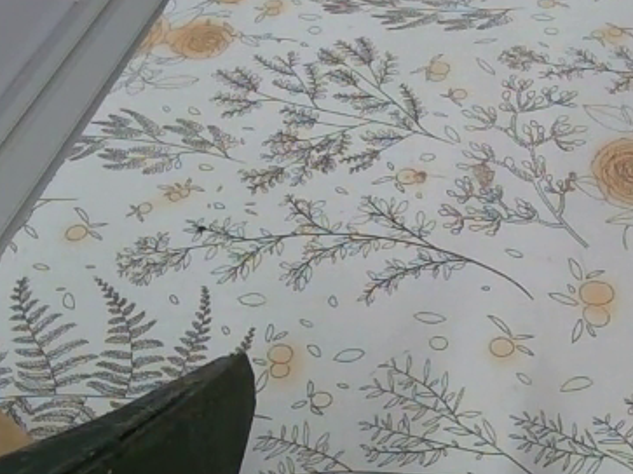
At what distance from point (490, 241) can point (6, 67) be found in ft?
0.977

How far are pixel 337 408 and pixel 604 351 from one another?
0.095 m

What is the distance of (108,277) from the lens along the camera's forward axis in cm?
30.7

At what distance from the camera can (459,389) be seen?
0.821 feet

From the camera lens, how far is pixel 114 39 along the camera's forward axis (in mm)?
415

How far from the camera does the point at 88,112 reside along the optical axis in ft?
1.249

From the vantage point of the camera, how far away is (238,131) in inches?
13.67

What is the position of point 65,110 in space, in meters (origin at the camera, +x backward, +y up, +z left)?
(-0.385, 0.059, 0.115)

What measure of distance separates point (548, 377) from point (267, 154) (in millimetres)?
157

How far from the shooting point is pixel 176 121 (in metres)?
0.358

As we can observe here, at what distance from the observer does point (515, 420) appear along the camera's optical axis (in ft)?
0.785

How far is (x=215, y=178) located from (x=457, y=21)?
0.145 metres

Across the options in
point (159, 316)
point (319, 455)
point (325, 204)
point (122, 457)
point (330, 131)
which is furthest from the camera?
point (330, 131)

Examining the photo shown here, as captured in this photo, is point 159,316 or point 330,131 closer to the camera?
point 159,316

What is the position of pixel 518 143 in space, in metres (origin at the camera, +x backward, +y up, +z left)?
(-0.316, 0.040, -0.087)

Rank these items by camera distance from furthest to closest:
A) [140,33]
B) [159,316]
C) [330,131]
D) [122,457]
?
[140,33] → [330,131] → [159,316] → [122,457]

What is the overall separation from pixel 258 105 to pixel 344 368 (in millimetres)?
144

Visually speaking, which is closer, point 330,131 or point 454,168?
point 454,168

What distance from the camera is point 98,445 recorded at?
100mm

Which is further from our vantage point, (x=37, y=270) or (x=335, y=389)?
(x=37, y=270)

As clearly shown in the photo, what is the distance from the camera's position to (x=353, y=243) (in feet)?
0.975

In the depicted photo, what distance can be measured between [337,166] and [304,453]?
0.419 feet

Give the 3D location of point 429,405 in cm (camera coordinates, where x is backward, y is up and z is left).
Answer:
(-24.9, -5.7, -3.8)
